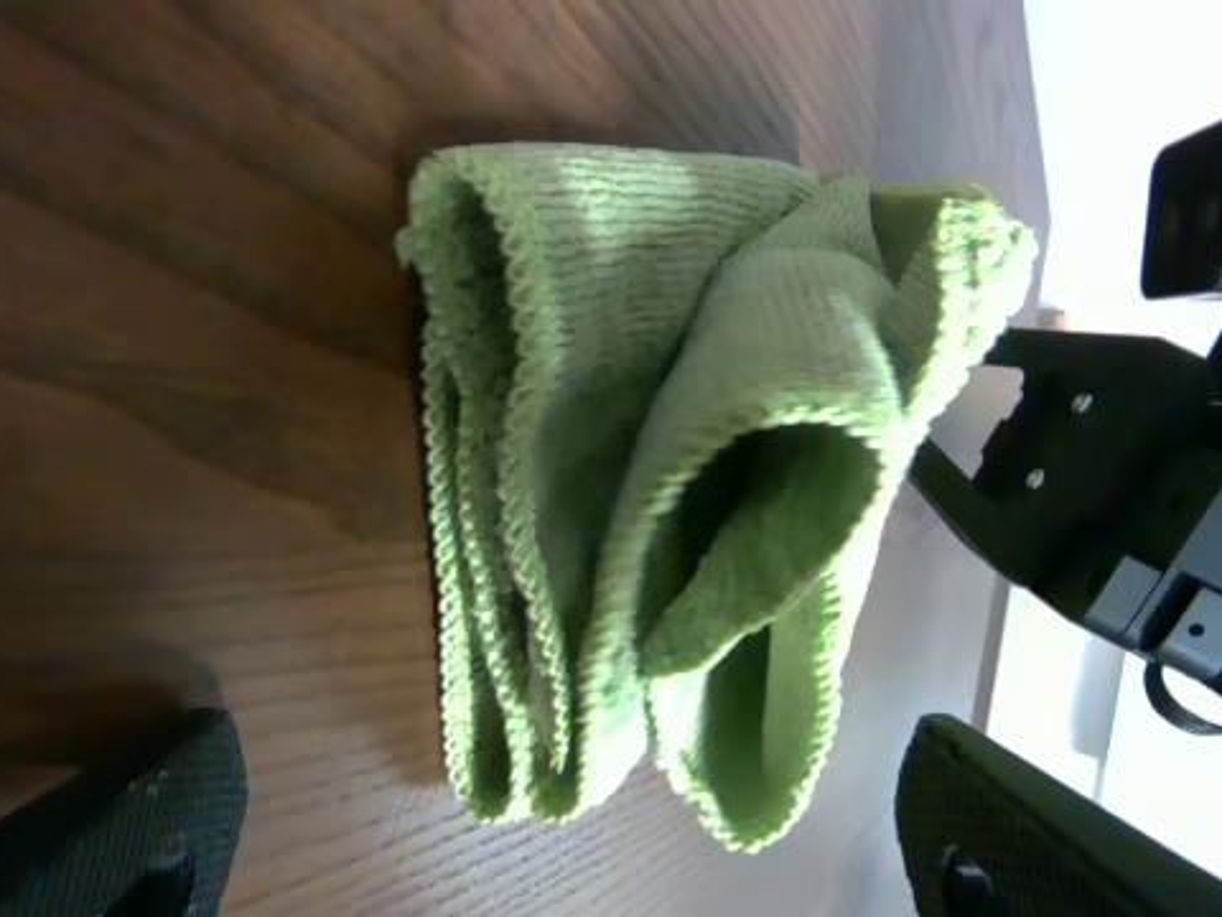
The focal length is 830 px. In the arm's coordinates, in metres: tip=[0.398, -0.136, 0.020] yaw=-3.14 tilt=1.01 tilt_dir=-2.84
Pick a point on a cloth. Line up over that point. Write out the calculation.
Cloth: at (660, 352)
Going straight down, the gripper lands at: (344, 674)
Error right in the image ≈ 0.044 m
Error up in the image ≈ 0.042 m
Image right, in the arm's axes = (cos(yaw), sin(yaw)) = (cos(-3.14), sin(-3.14)) = (-1.000, -0.002)
Image up, in the arm's axes = (-sin(yaw), cos(yaw)) = (0.002, -1.000)
Move = error right · image right + error up · image up = 0.044 · (-1.000, -0.002) + 0.042 · (0.002, -1.000) = (-0.044, -0.042) m
Target = tip + move = (0.398, -0.136) + (-0.044, -0.042) = (0.354, -0.178) m
Distance to move = √((-0.044)² + (-0.042)²) = 0.061 m
Lined up before the move (within 0.02 m)? 0.061 ≥ 0.02, so no
